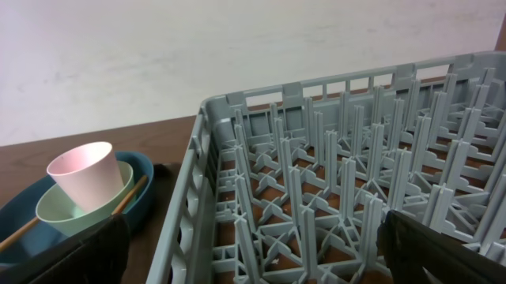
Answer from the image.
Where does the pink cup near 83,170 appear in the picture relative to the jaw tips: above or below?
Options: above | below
above
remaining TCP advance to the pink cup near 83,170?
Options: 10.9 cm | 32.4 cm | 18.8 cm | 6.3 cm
18.8 cm
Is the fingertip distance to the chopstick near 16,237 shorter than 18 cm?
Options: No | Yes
No
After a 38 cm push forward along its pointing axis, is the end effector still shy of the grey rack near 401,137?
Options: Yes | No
No
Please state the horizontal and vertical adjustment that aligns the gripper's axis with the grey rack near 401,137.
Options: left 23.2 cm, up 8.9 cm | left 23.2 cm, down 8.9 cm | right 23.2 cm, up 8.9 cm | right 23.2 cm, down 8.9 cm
right 23.2 cm, down 8.9 cm
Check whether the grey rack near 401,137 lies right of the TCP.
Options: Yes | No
Yes
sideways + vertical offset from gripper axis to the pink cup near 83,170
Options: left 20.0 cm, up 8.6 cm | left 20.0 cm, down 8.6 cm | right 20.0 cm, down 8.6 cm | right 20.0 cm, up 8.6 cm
left 20.0 cm, down 8.6 cm
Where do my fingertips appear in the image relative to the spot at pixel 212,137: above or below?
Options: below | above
below
